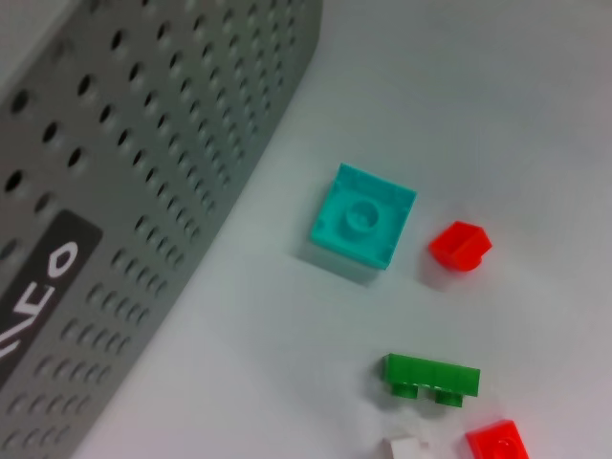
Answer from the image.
How far back from the lens is the point at 410,67?
Answer:
~25.0cm.
How far does the point at 337,257 lie from the point of view of this shot?
Answer:
~22.8cm.
Who's farther from the camera here, the point at 423,261 or the point at 174,197?
Answer:
The point at 423,261.
What's the distance from my viewpoint to the point at 267,251?
Answer:
~22.9cm.
Let me know the depth of the point at 493,29.
Answer:
~25.4cm.
What is the Euclidean distance between the point at 267,251 and the point at 410,67?
Answer:
~10.1cm.
